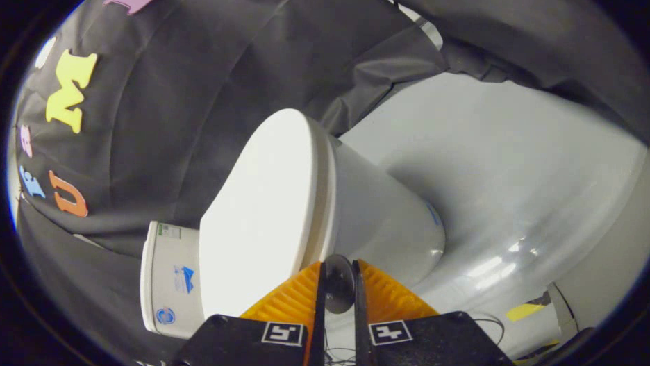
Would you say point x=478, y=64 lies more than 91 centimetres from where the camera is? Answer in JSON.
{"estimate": false}
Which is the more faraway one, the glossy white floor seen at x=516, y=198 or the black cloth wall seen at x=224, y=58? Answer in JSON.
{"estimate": "black cloth wall"}
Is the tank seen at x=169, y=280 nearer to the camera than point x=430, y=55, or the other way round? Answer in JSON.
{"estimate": "tank seen at x=169, y=280"}
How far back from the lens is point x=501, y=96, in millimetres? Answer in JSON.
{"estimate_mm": 429}
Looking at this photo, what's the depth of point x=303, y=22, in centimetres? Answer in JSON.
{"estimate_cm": 59.3}
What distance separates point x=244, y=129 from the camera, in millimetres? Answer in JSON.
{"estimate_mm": 920}
